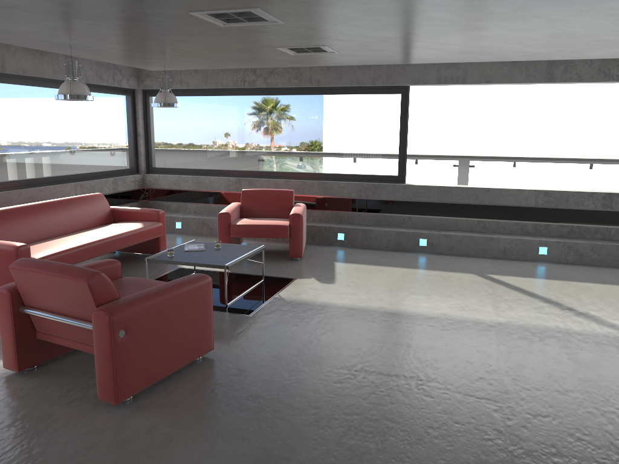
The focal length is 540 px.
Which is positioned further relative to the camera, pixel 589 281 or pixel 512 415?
pixel 589 281

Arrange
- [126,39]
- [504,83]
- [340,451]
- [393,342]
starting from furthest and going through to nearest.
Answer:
[504,83] > [126,39] > [393,342] > [340,451]

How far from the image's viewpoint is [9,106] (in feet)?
23.1

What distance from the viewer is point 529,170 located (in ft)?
32.8

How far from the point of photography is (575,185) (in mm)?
9814

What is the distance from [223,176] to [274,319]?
15.5ft

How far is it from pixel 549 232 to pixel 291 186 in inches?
159

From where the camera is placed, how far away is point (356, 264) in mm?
7236

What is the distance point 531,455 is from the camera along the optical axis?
3.02 m

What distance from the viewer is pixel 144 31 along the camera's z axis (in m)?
4.79

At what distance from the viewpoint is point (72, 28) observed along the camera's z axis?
184 inches

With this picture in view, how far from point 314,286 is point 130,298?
2.97m

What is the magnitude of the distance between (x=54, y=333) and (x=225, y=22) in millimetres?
2748

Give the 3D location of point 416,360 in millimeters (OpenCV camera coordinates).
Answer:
(844, 1021, 4239)

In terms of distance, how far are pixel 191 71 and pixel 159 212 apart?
2936 millimetres

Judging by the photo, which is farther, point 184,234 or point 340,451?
point 184,234

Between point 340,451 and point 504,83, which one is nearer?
point 340,451

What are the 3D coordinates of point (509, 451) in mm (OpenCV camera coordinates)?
(1139, 1249, 3056)

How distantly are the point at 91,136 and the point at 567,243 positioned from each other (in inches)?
289

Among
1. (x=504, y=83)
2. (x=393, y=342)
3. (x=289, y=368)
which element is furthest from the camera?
(x=504, y=83)

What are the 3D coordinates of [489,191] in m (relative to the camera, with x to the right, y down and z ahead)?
(2.67, -0.61, 7.96)

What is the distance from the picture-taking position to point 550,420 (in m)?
3.39

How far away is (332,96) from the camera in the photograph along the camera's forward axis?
860 centimetres
